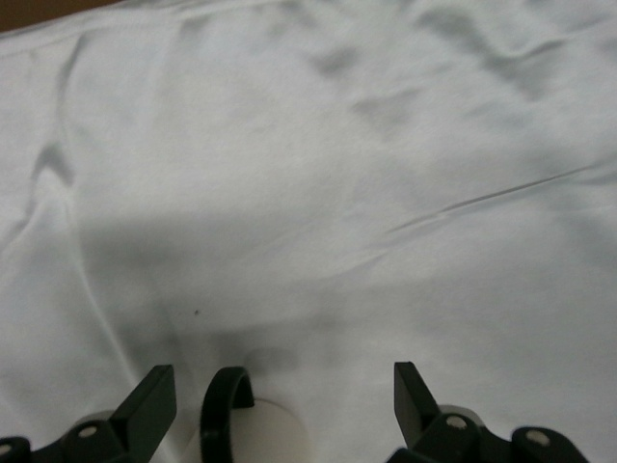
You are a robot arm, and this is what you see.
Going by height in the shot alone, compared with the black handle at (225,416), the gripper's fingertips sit higher.
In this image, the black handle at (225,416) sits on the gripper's left.
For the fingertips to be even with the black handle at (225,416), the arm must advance 25 millimeters.
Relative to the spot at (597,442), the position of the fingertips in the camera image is higher.
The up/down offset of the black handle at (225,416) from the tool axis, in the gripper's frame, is 39 millimeters down.
